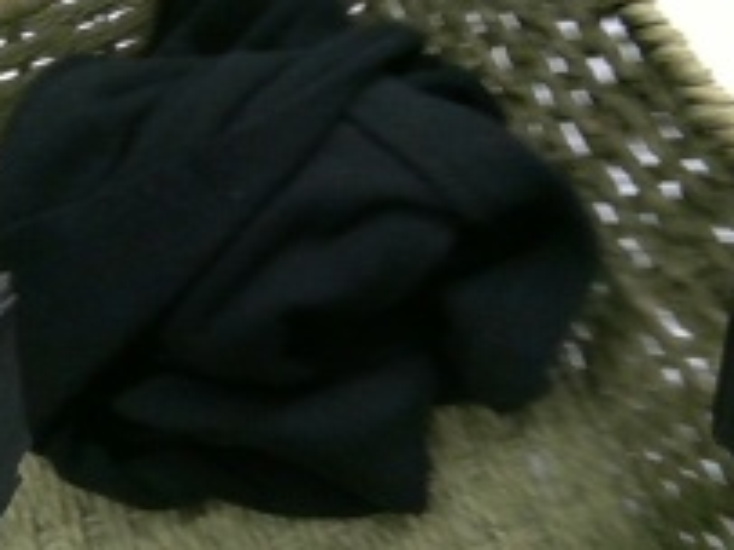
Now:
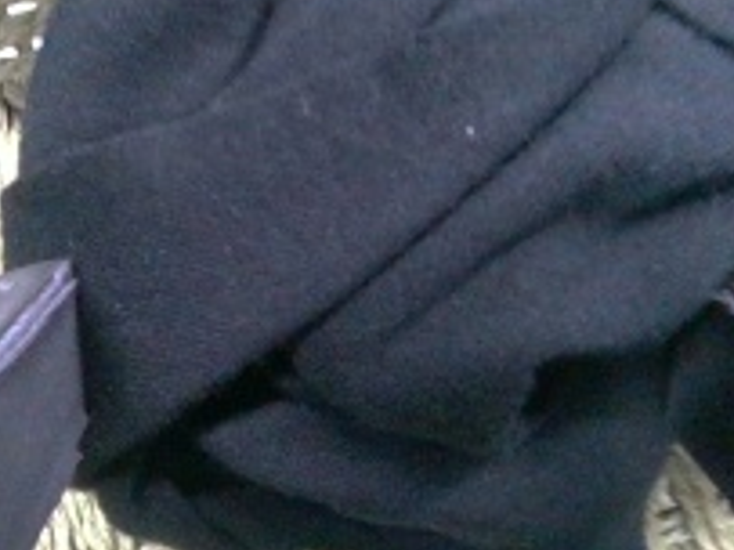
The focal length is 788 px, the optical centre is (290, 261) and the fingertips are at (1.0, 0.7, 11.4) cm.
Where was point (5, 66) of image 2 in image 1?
out of view
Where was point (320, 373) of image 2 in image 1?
[176, 345]
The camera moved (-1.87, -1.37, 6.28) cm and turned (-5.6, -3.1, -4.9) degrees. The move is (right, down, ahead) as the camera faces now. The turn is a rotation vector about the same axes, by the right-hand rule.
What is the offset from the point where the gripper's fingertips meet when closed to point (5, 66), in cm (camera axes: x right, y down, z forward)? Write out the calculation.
In image 1: out of view, so can't triangulate
Estimated depth ≈ 18.3 cm
Right of the camera = (x − centre x) × depth / focal length = (5 − 290) × 18.3 / 788 = -6.6 cm
Down from the camera = (y − centre y) × depth / focal length = (66 − 261) × 18.3 / 788 = -4.5 cm
From the fingertips = (right, down, depth) − fingertips = (-6.6, -4.5, 18.3) − (1.0, 0.7, 11.4) = (-7.6, -5.2, 6.9) cm
Would closing now pinch that exact spot? no
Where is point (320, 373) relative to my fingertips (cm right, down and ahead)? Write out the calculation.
In image 1: (176, 345)
Lens distortion: small
Corrected for the turn = (176, 345) rotated by (5.6, 3.1, 4.9) degrees = (216, 259)
Disparity in y = 259 − 373 = -114 px
Pixels from centre = 259 − 261 = -2 px
Depth = (focal length × move down − pixels from centre × move ahead) / disparity = (788 × (-1.37) − (-2) × 6.28) / (-114) = (-1079.56 − (-12.56)) / (-114) = -1067 / (-114) = 9.4 cm
Right of the camera = (x − centre x) × depth / focal length = (320 − 290) × 9.4 / 788 = 0.4 cm
Down from the camera = (y − centre y) × depth / focal length = (373 − 261) × 9.4 / 788 = 1.3 cm
From the fingertips = (right, down, depth) − fingertips = (0.4, 1.3, 9.4) − (1.0, 0.7, 11.4) = (-0.6, 0.6, -2.0) cm
Would closing now pinch that exact spot? yes
